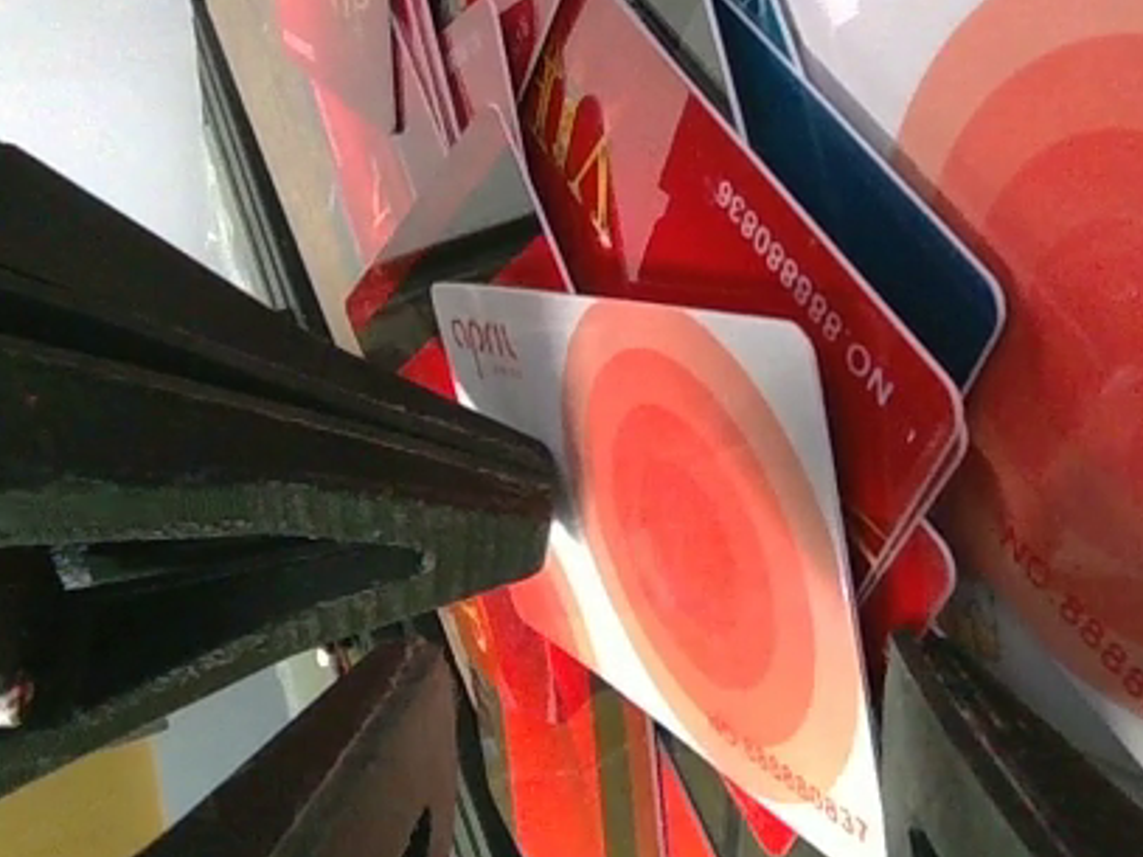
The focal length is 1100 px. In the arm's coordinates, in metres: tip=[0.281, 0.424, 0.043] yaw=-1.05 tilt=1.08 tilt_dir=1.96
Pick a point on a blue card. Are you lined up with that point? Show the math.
Blue card: at (928, 276)
Where the gripper would land, going straight down: (797, 654)
Error right in the picture ≈ 0.006 m
Error up in the picture ≈ 0.037 m
Picture right, in the arm's axes = (cos(yaw), sin(yaw)) = (cos(-1.05), sin(-1.05)) = (0.498, -0.867)
Picture up, in the arm's axes = (-sin(yaw), cos(yaw)) = (0.867, 0.498)
Move = error right · picture right + error up · picture up = 0.006 · (0.498, -0.867) + 0.037 · (0.867, 0.498) = (0.035, 0.013) m
Target = tip + move = (0.281, 0.424) + (0.035, 0.013) = (0.316, 0.437) m
Length of the move = √(0.035² + 0.013²) = 0.037 m
Lined up (within 0.02 m)? 0.037 ≥ 0.02, so no
